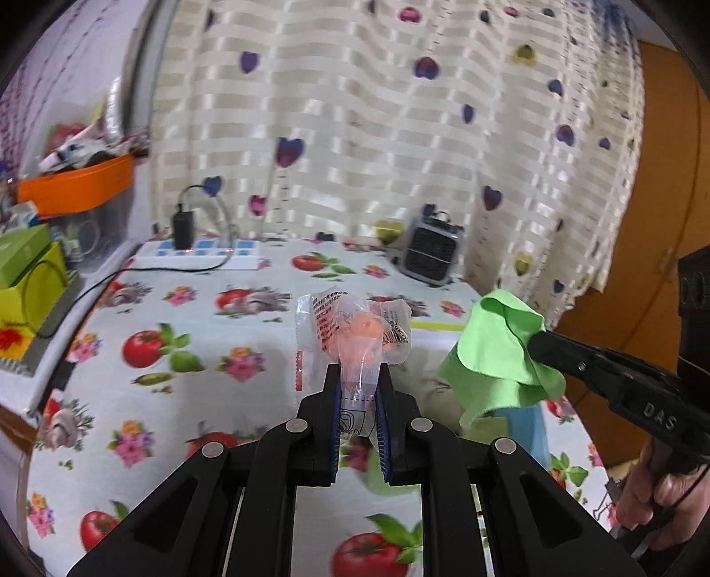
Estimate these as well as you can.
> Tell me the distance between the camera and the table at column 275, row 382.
30 cm
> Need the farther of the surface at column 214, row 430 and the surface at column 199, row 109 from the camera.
the surface at column 199, row 109
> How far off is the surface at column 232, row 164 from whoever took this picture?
46 cm
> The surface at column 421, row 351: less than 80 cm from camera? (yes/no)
yes
